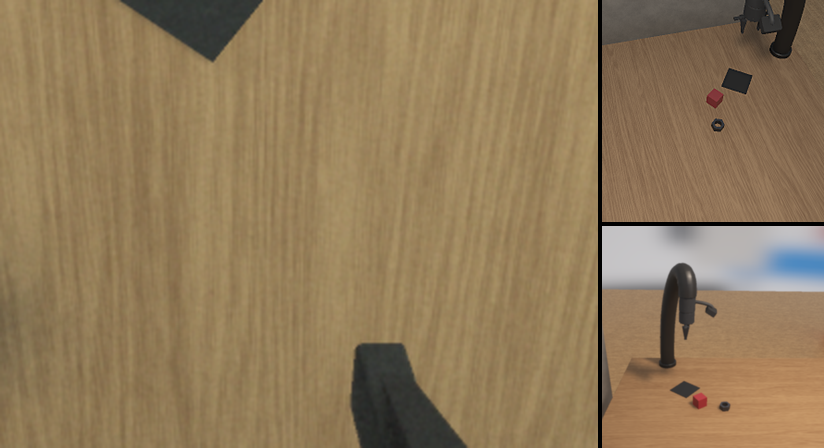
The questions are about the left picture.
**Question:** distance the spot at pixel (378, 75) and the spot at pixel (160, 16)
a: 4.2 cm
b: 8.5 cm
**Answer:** b

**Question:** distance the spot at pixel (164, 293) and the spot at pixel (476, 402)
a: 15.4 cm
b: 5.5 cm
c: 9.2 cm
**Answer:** a

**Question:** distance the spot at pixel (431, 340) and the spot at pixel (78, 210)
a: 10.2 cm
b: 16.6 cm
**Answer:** b

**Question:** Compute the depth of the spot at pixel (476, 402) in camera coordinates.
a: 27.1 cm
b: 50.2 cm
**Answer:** b

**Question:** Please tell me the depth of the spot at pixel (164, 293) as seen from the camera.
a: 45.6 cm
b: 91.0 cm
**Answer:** a

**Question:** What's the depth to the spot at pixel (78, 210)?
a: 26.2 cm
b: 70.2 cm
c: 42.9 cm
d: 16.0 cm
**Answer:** c

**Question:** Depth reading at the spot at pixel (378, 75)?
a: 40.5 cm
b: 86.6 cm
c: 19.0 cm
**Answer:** a

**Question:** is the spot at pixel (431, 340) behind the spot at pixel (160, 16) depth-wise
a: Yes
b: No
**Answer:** a

